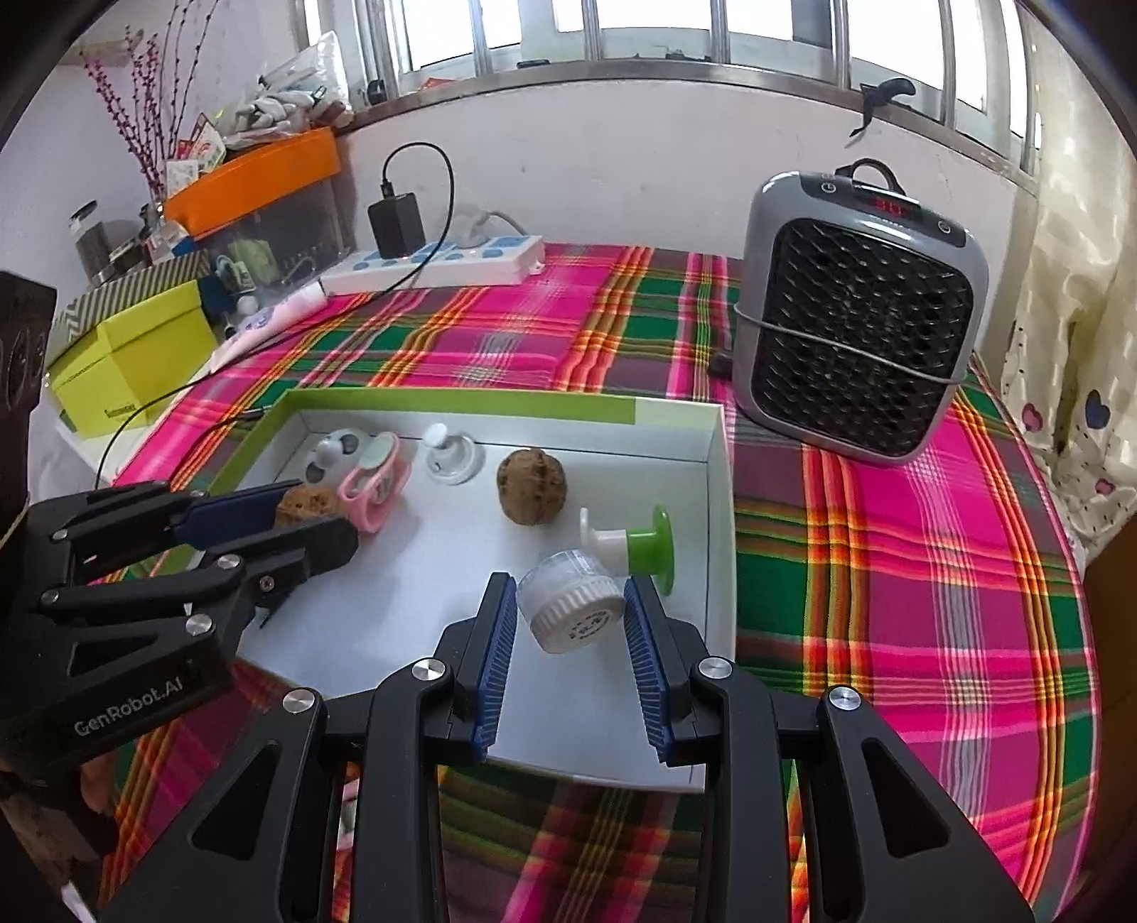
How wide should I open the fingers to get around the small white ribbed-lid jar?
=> Around 1.0 inches across.
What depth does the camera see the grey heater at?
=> Close to 5.4 inches.
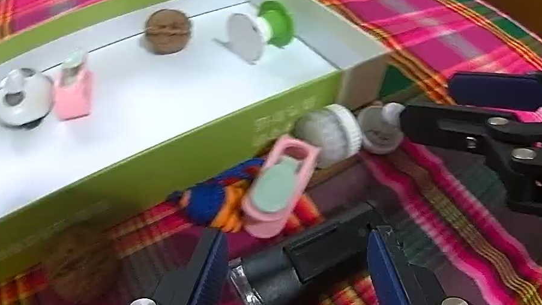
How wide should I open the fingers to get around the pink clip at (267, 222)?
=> Around 0.7 inches across.
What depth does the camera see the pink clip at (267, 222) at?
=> Close to 5.7 inches.
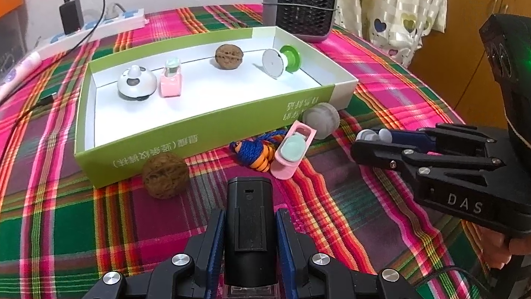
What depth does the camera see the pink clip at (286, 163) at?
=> Close to 5.6 inches.
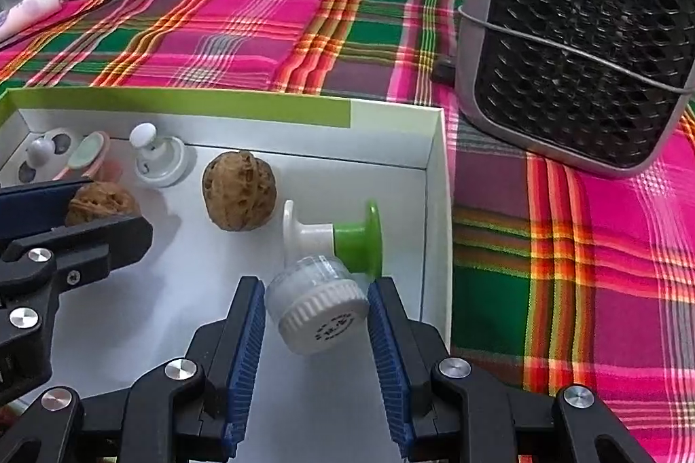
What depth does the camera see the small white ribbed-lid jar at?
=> Close to 4.1 inches.
